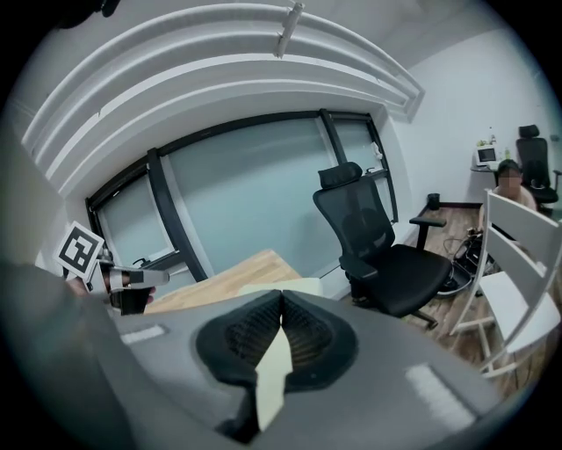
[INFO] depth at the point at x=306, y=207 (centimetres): 127
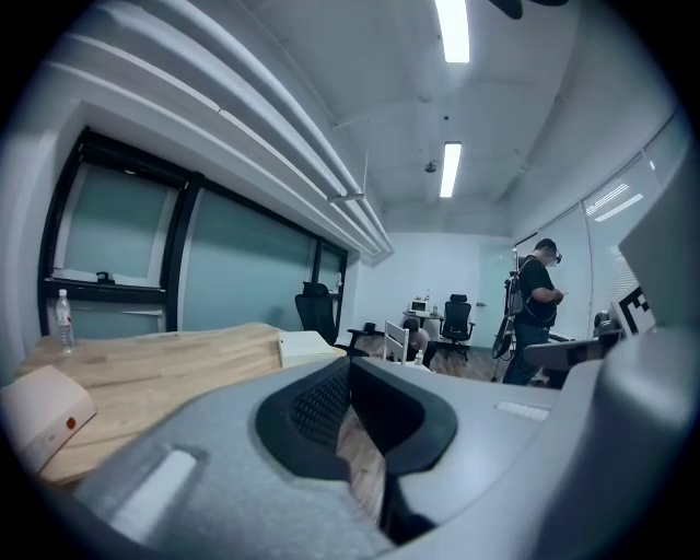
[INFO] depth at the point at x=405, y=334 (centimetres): 111
